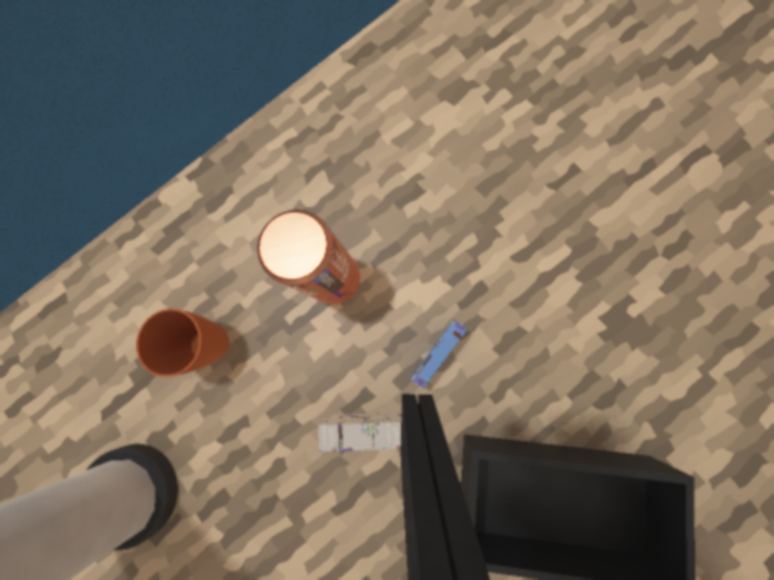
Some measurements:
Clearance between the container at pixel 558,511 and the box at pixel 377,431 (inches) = 2.1
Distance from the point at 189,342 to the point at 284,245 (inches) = 7.8
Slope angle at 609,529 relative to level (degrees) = 0
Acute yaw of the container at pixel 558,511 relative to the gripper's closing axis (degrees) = 4
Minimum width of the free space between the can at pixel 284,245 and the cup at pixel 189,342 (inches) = 3.4
